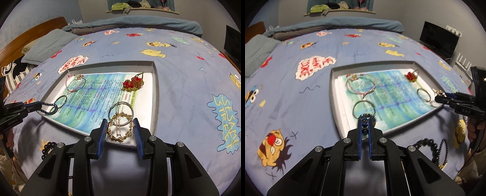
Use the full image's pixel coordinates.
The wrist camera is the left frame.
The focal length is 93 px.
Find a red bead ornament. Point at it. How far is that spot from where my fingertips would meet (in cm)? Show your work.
Where the fingertips would meet: at (119, 124), depth ≈ 12.9 cm
Red bead ornament: at (133, 83), depth ≈ 20.5 cm
Ahead = object depth − fingertip depth = 20.5 − 12.9 = 7.6 cm
Right of the fingertips ≈ 3.1 cm
Down from the fingertips ≈ -7.1 cm
Total distance = √(ahead² + right² + down²) = √(7.6² + 3.1² + (-7.1)²) = 10.9 cm
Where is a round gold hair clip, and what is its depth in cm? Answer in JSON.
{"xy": [120, 128], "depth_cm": 14.1}
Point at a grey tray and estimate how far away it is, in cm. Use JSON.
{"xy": [156, 90], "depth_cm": 15.1}
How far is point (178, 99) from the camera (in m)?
0.161
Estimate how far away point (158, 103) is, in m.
0.124
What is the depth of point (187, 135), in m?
0.114
